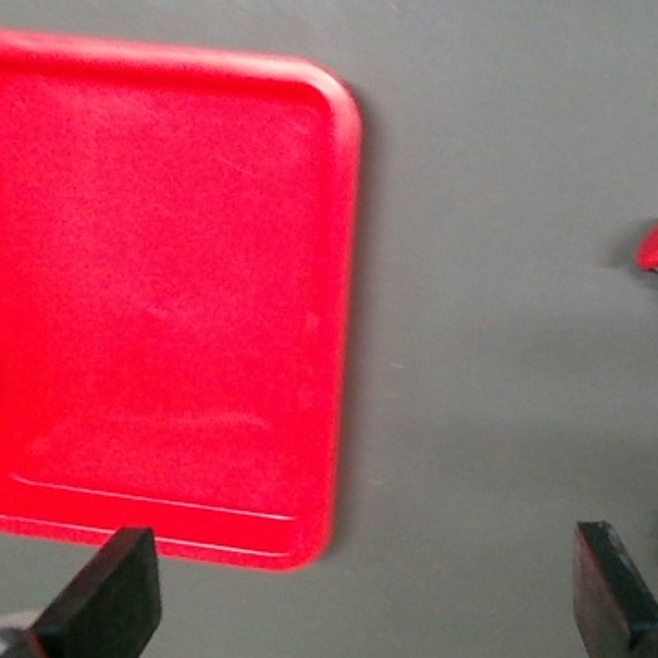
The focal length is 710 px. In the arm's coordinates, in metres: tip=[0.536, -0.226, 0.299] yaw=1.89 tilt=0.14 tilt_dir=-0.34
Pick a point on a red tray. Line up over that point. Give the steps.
Red tray: at (144, 203)
Going straight down, the gripper lands at: (436, 306)
Error right in the image ~ -0.190 m
Error up in the image ~ 0.070 m
Image right, in the arm's axes = (cos(yaw), sin(yaw)) = (cos(1.89), sin(1.89)) = (-0.314, 0.949)
Image up, in the arm's axes = (-sin(yaw), cos(yaw)) = (-0.949, -0.314)
Move = error right * image right + error up * image up = -0.190 * (-0.314, 0.949) + 0.070 * (-0.949, -0.314) = (-0.007, -0.202) m
New position = tip + move = (0.536, -0.226) + (-0.007, -0.202) = (0.529, -0.428) m
Distance to move = sqrt((-0.007)**2 + (-0.202)**2) = 0.202 m
Lined up before moving (within 0.02 m)? 0.202 >= 0.02, so no
